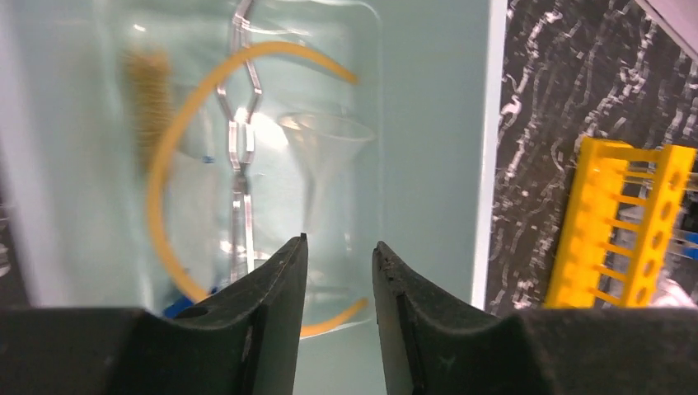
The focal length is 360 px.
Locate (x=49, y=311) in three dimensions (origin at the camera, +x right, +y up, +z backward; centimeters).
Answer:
(-2.9, -1.1, -3.3)

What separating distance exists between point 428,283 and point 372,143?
21.1 cm

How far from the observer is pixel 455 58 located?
0.200 meters

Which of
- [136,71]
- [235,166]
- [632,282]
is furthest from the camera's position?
[632,282]

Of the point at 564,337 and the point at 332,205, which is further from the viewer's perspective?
the point at 332,205

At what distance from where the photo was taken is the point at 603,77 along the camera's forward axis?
1.393ft

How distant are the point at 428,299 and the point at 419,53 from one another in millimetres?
187

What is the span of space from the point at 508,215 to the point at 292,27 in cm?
30.7

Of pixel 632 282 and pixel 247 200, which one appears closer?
pixel 247 200

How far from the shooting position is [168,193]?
0.265 metres

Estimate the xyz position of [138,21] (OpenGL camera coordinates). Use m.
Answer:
(-0.138, 0.115, -0.229)

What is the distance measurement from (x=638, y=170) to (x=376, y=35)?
43.1cm

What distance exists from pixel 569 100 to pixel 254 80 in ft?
1.163

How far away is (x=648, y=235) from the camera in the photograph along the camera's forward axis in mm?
369

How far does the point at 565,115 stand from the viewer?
1.353ft

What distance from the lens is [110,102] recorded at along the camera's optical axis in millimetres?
240

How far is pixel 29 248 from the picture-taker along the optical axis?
0.782ft

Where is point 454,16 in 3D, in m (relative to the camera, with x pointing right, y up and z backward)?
(0.058, 0.099, -0.196)

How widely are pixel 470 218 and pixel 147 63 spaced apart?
234mm

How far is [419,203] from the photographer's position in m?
0.248

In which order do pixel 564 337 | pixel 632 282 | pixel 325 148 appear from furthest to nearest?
1. pixel 632 282
2. pixel 325 148
3. pixel 564 337

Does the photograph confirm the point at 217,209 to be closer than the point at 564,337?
No

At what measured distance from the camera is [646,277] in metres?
0.386
